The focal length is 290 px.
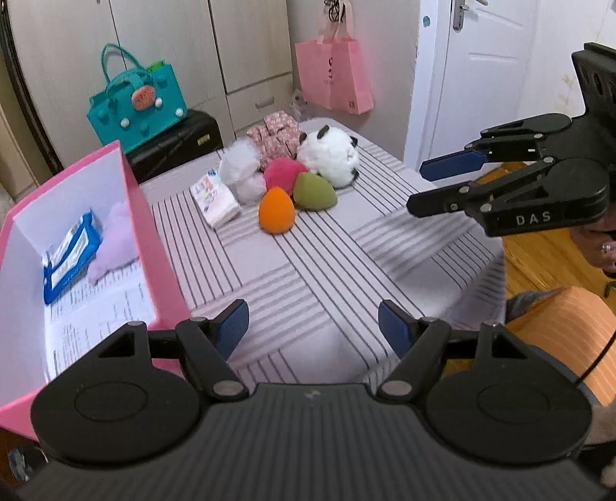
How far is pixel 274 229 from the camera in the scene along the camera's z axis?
0.305 m

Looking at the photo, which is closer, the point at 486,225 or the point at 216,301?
the point at 486,225

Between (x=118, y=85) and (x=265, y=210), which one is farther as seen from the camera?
(x=118, y=85)

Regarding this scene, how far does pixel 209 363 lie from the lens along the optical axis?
0.072m

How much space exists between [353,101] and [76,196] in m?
0.829

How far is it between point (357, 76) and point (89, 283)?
2.906 feet

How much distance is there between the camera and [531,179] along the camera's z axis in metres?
0.130

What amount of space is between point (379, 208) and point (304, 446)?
318 millimetres

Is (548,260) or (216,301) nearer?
(216,301)

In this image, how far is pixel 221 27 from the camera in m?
0.812

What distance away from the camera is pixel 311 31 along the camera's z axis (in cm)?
91.3

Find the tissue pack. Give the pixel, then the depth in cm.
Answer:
(215,199), 32.2 cm

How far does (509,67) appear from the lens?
0.876m

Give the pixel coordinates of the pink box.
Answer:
(154, 247)

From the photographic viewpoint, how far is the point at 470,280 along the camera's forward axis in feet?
0.864

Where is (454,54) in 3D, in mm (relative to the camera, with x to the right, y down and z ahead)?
(461, -592, 702)

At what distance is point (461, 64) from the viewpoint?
29.27 inches

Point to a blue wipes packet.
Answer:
[71,254]

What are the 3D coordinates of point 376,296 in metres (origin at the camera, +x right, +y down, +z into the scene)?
(0.061, 0.053, 0.260)

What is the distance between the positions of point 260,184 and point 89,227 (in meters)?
0.225
